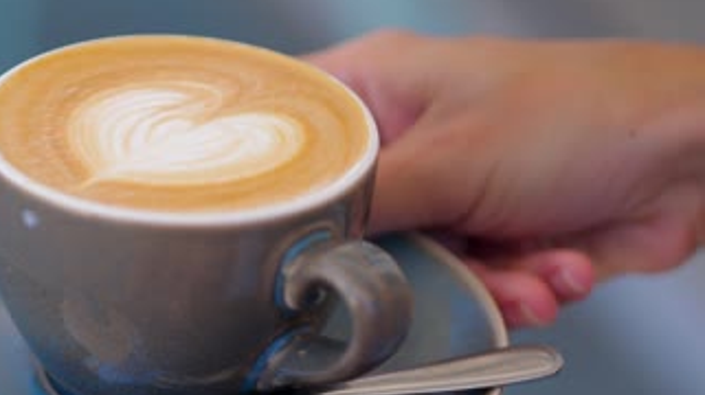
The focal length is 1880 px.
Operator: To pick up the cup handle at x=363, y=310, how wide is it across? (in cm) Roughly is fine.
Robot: Approximately 3 cm
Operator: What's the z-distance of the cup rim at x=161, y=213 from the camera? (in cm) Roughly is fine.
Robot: Approximately 43 cm
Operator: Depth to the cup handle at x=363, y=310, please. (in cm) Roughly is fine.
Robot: Approximately 42 cm
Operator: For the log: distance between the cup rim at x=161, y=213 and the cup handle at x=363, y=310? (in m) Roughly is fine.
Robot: Approximately 0.05 m
